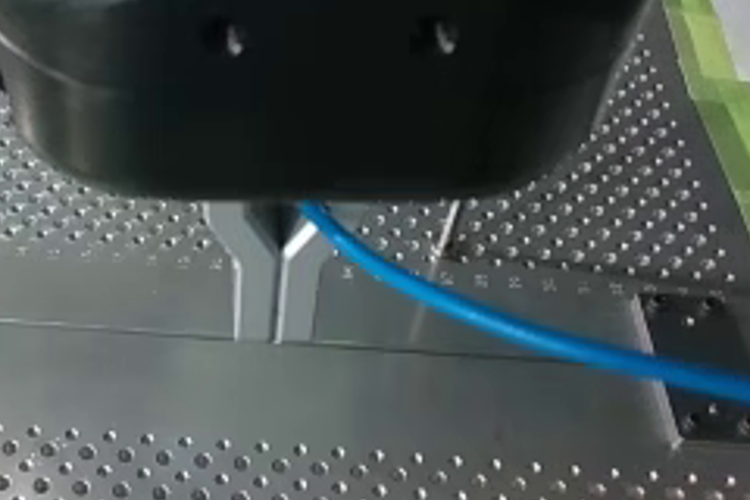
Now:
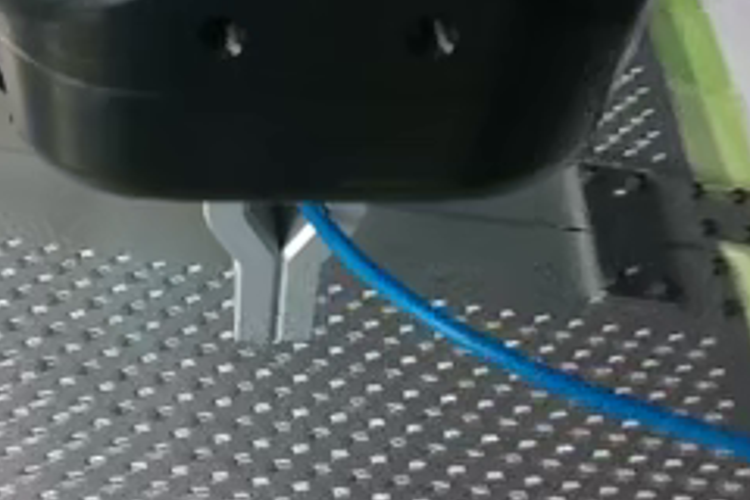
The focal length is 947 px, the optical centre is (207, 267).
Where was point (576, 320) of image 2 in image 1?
[653, 472]
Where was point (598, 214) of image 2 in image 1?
[667, 348]
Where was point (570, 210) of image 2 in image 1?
[636, 347]
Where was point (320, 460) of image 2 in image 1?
out of view
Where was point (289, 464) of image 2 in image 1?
out of view
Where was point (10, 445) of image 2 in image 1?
out of view
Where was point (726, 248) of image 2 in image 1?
out of view
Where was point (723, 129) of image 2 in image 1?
out of view
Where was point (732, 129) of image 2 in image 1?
out of view
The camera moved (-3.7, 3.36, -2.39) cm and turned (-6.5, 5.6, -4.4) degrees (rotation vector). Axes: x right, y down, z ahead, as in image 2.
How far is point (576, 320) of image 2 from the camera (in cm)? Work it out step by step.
In image 1: (653, 472)
Lens distortion: small
Without the rotation = (653, 472) rotated by (6.5, -5.6, 4.4) degrees = (526, 384)
Parallax in y = 384 - 320 = 64 px
Pixels from centre = 384 - 267 = 117 px
Depth = (focal length × move down - pixels from centre × move ahead) / parallax = (947 × 3.36 - 117 × (-2.39)) / 64 = (3181.92 - (-279.63)) / 64 = 3461.55 / 64 = 54.1 cm
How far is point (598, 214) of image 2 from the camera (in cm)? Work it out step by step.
In image 1: (667, 348)
Lens distortion: small
Without the rotation = (667, 348) rotated by (6.5, -5.6, 4.4) degrees = (552, 269)
Parallax in y = 269 - 214 = 55 px
Pixels from centre = 269 - 267 = 2 px
Depth = (focal length × move down - pixels from centre × move ahead) / parallax = (947 × 3.36 - 2 × (-2.39)) / 55 = (3181.92 - (-4.78)) / 55 = 3186.7 / 55 = 57.9 cm
